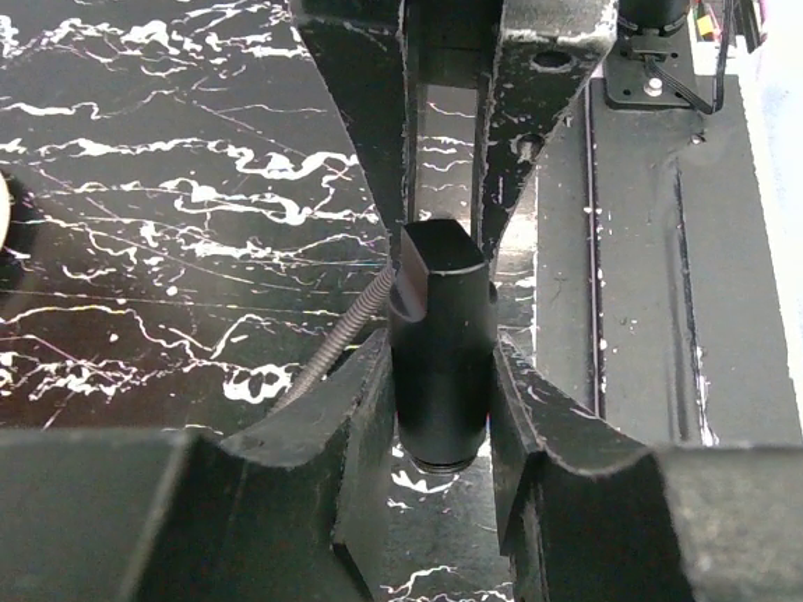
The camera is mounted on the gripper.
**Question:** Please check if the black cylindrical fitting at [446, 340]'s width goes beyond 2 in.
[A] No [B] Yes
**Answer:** [A]

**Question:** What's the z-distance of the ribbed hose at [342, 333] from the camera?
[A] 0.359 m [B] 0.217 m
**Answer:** [A]

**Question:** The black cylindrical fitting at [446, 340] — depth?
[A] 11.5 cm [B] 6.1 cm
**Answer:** [A]

